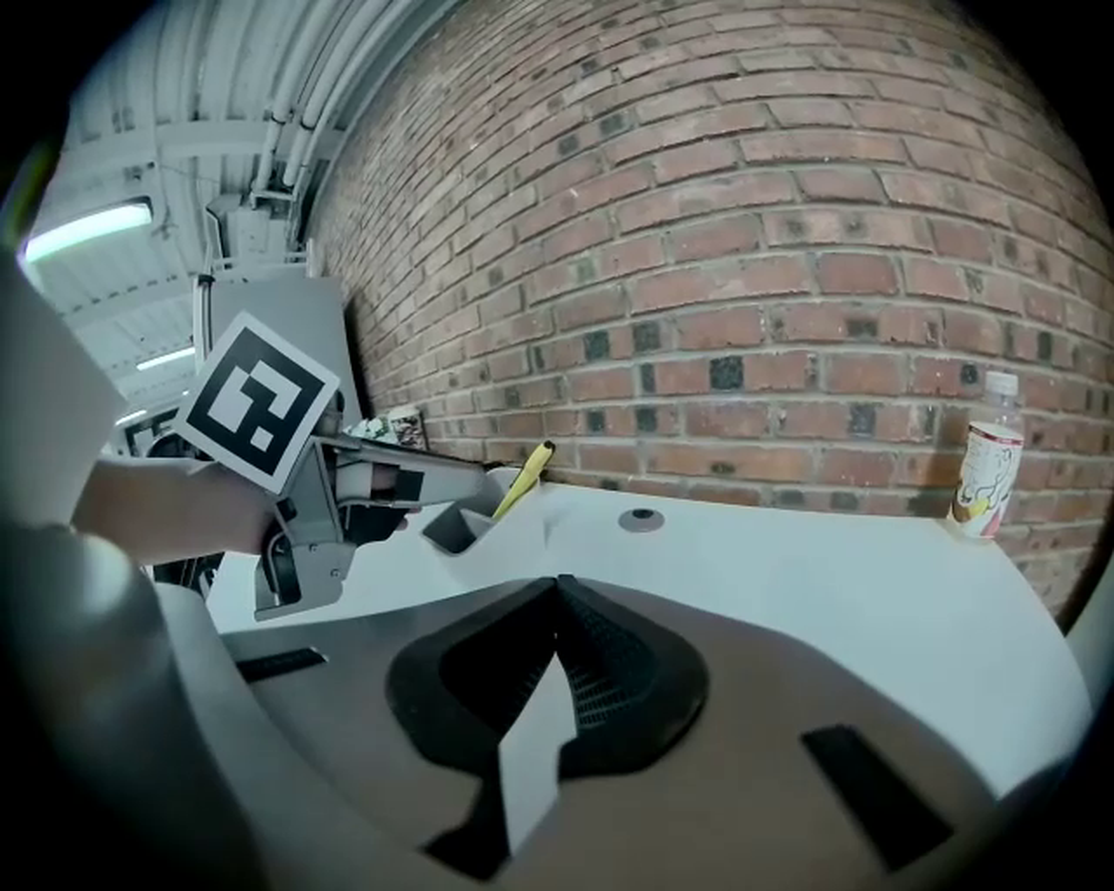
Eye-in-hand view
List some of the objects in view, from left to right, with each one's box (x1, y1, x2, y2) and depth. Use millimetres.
1. gray pen holder: [423, 468, 519, 555], 283 mm
2. yellow marker: [493, 440, 555, 520], 248 mm

